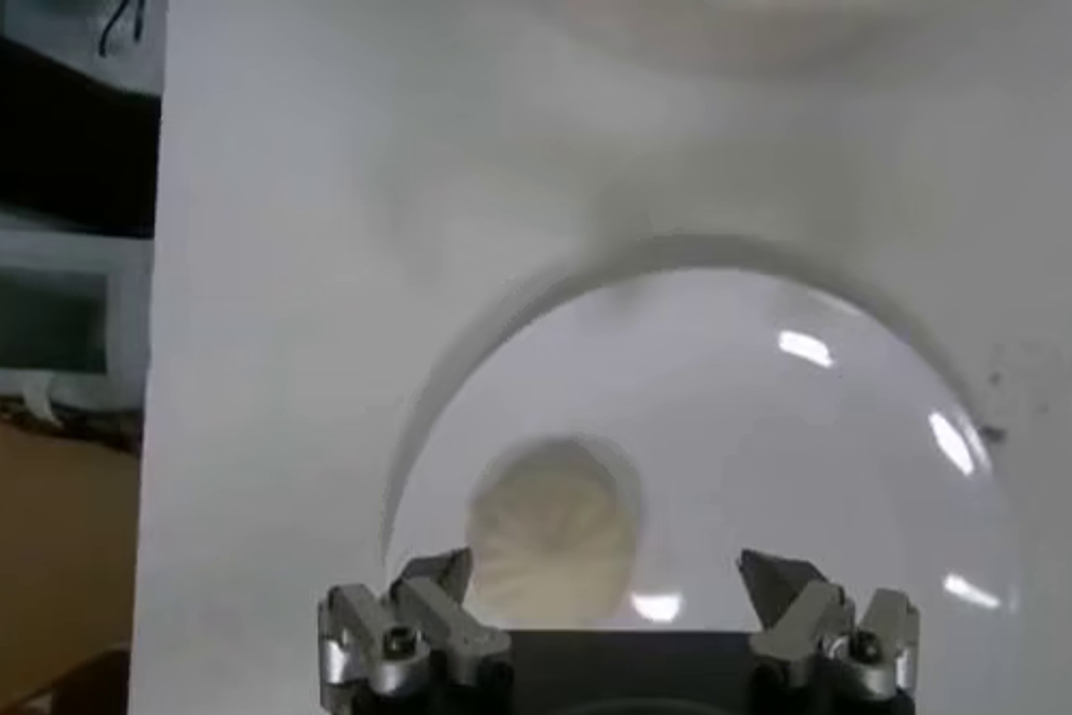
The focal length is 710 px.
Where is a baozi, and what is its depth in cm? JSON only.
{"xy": [555, 527], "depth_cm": 35.1}
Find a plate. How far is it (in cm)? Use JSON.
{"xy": [849, 494], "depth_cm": 36.0}
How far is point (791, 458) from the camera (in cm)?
35.8
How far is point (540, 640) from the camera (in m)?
0.164
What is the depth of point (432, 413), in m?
0.354
